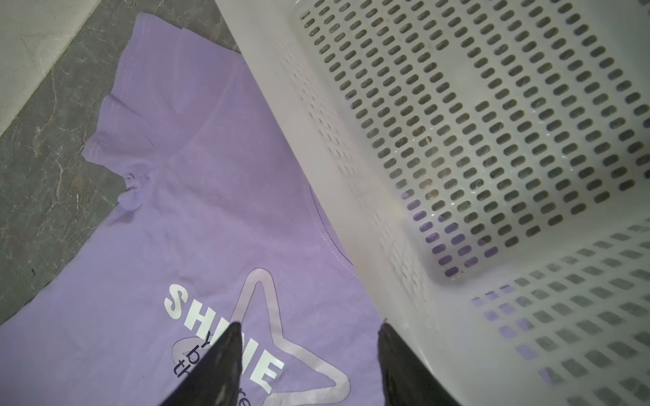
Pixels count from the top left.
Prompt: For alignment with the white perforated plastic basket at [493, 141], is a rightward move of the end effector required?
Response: Yes

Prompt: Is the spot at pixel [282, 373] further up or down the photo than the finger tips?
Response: Down

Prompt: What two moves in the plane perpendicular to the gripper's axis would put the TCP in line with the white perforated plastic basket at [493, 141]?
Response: 14.2 cm right, 4.9 cm up

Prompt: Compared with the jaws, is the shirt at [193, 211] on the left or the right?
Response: Left

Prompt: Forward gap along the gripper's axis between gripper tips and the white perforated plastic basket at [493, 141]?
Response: About 11.4 cm

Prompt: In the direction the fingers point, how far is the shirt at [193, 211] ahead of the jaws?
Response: About 15.1 cm

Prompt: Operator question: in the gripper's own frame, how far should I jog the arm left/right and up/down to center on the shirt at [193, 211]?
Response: 12.1 cm left, 2.7 cm down

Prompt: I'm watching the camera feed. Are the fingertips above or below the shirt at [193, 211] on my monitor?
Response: Below

